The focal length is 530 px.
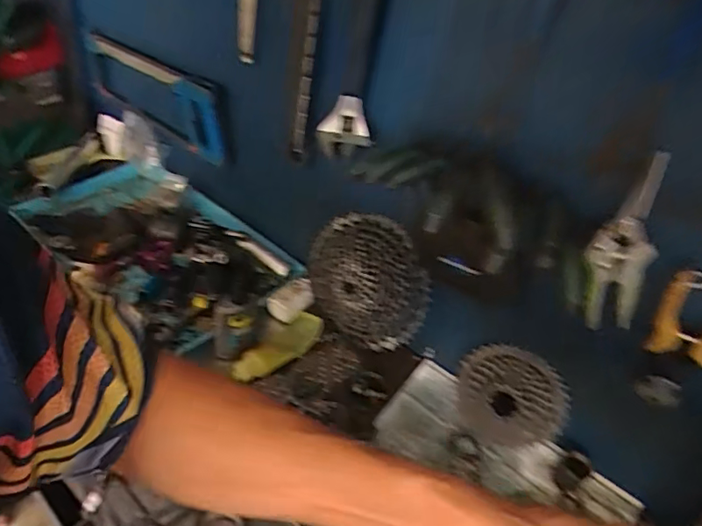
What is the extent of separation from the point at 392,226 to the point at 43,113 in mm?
864

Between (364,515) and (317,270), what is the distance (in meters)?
0.496

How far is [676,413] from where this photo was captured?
0.632 m

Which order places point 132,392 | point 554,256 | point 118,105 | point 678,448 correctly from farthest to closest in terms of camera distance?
point 118,105, point 678,448, point 554,256, point 132,392

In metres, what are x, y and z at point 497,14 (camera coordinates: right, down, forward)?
(0.148, -0.256, 0.558)

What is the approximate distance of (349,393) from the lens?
745 mm

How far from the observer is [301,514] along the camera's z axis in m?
0.347

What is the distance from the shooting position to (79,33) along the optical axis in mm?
936

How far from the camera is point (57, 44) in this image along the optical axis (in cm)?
101.6

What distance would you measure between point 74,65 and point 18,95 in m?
0.190

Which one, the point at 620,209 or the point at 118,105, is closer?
the point at 620,209

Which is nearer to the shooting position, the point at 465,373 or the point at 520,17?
the point at 520,17

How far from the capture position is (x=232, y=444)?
34.0cm

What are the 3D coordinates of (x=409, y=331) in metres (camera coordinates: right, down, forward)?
(0.078, 0.094, 0.741)

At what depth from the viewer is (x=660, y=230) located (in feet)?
1.801

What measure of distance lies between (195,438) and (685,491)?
567 mm

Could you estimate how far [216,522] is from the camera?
1.893 ft

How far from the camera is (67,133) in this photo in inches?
43.23

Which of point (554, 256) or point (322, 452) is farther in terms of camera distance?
point (554, 256)

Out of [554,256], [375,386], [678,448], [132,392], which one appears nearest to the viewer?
[132,392]

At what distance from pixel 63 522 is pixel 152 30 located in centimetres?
92.0

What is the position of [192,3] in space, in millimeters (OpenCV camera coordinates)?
(-229, -373, 733)

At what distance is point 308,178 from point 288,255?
0.160m
